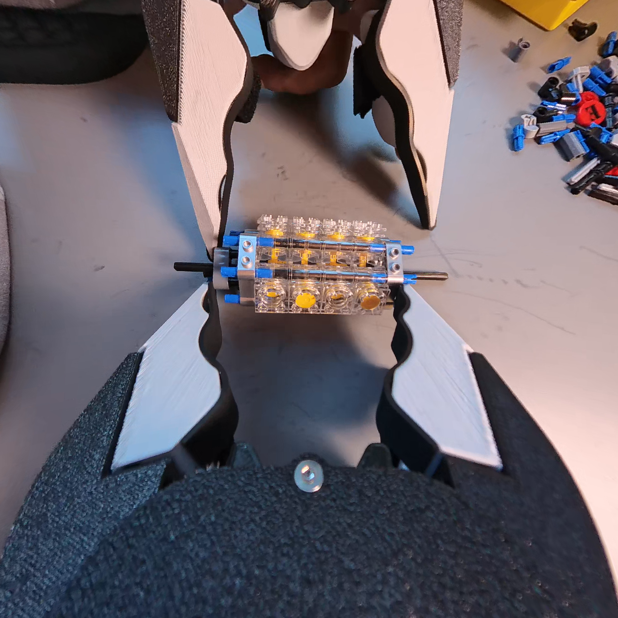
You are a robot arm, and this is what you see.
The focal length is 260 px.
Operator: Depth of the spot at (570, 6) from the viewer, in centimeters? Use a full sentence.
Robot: The estimated depth of the spot at (570, 6) from the camera is 17.2 centimeters.
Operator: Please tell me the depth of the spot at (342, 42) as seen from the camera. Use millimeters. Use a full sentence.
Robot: The spot at (342, 42) appears at a camera distance of 143 millimeters.
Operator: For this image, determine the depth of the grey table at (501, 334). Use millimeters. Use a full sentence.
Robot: From the lens, the grey table at (501, 334) is about 145 millimeters away.
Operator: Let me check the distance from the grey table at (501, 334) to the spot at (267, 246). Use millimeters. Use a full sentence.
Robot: The spot at (267, 246) lies at a distance from the grey table at (501, 334) of about 137 millimeters.
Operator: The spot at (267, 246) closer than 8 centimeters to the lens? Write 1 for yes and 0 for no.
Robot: 0
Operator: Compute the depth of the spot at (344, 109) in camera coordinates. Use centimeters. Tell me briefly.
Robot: The spot at (344, 109) sits 18.3 centimeters from the camera.
